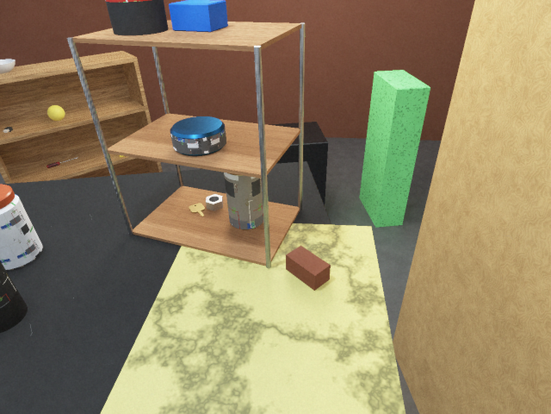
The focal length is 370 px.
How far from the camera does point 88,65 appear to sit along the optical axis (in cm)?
153.9

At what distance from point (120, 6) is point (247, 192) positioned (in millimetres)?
319

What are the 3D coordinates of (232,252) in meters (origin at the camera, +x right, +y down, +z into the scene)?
(-0.073, 0.077, 0.628)

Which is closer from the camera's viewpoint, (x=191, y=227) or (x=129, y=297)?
(x=129, y=297)

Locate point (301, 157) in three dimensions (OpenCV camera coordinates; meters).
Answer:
(0.048, -0.090, 0.669)

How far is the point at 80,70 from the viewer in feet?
1.704

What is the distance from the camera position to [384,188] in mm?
1899

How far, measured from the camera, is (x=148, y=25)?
0.498m

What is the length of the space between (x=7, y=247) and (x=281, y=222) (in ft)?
1.493

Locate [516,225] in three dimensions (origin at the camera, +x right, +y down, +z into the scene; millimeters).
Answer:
(458, 35, 700)

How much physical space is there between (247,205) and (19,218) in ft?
1.211

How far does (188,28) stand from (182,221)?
1.125 ft

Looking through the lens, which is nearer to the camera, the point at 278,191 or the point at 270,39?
the point at 270,39

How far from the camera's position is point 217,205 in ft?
2.394

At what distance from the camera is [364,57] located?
8.831ft

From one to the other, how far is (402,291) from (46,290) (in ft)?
4.734

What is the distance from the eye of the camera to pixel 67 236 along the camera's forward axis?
2.265ft

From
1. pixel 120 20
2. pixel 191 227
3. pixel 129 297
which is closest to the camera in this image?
pixel 120 20

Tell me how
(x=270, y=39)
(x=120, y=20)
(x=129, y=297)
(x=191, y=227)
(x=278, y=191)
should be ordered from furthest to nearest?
1. (x=278, y=191)
2. (x=191, y=227)
3. (x=129, y=297)
4. (x=120, y=20)
5. (x=270, y=39)

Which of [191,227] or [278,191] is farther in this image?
[278,191]

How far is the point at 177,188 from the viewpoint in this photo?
82.6 cm

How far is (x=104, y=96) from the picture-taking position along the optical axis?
5.930ft

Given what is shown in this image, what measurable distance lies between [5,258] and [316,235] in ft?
1.703
